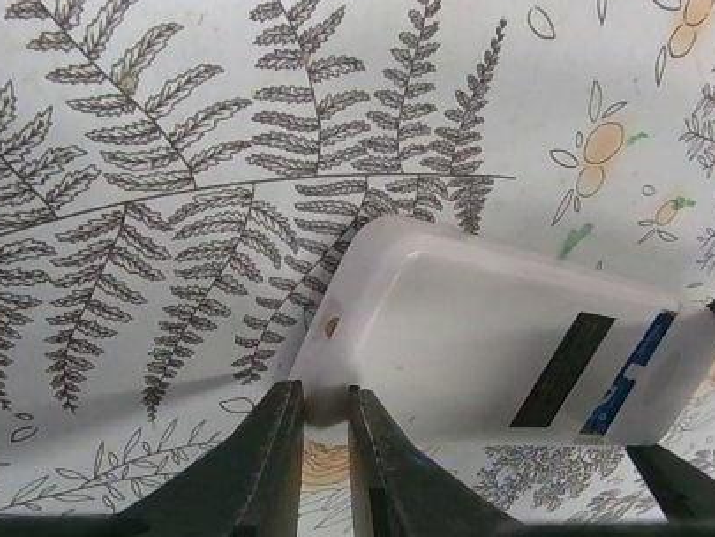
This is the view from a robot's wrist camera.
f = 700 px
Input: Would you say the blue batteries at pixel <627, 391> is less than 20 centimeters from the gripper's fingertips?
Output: Yes.
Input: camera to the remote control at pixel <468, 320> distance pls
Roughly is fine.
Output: About 15 centimeters.
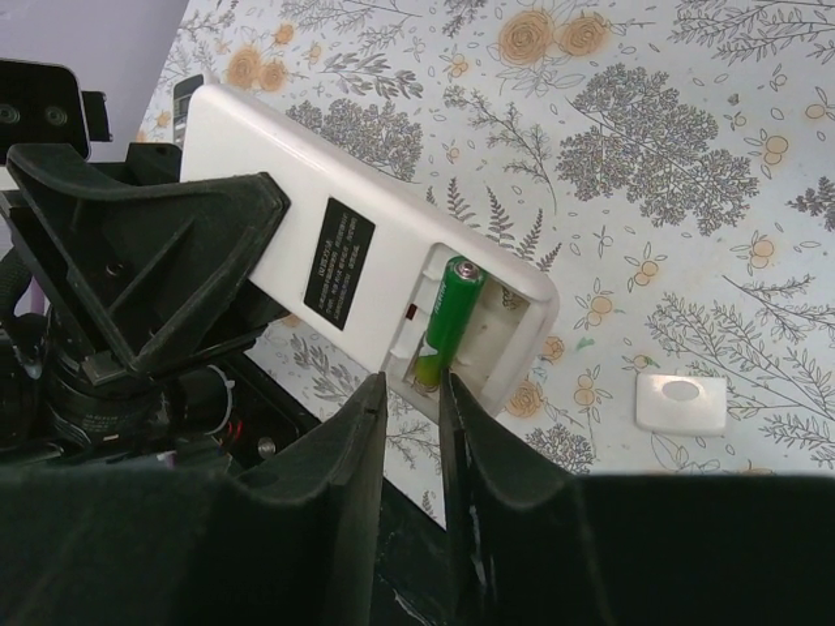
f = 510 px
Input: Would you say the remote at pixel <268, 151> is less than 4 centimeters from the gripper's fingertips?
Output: No.
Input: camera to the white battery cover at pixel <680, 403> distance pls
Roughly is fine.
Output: About 31 centimeters.
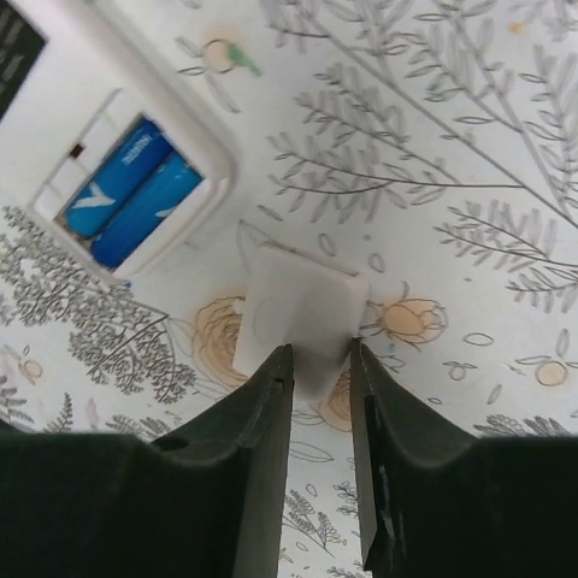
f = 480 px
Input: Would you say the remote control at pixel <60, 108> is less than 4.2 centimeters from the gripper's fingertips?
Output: No.
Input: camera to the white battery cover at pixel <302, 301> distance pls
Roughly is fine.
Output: About 15 centimeters.
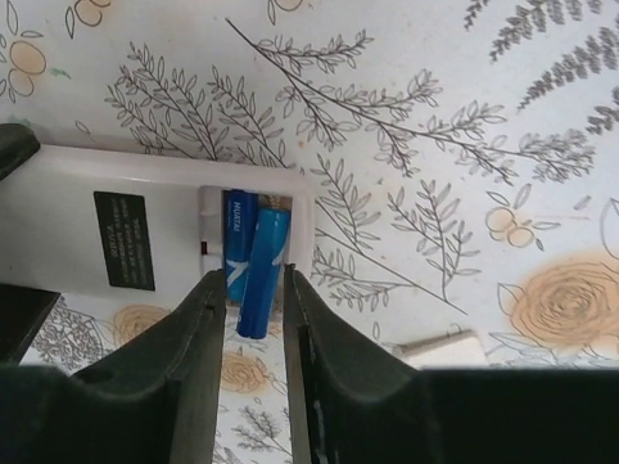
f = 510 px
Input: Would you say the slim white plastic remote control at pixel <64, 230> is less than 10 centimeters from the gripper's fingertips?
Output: Yes.
